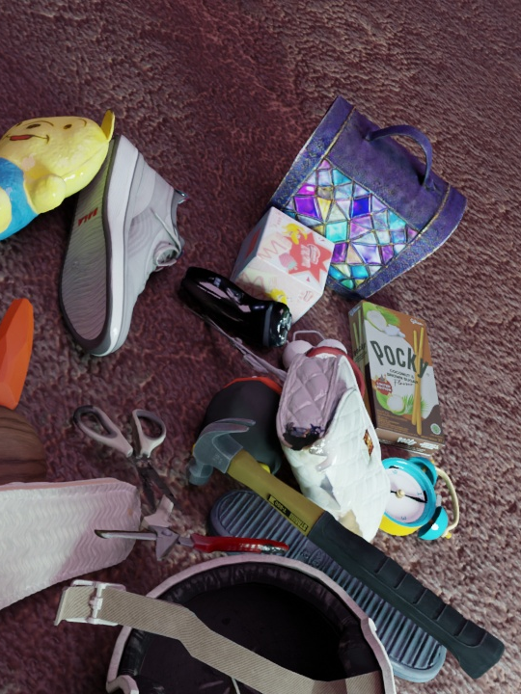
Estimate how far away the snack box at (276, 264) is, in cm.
107.3
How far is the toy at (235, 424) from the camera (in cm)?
92.6
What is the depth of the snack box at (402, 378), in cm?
110.8
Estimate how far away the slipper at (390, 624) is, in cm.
87.2
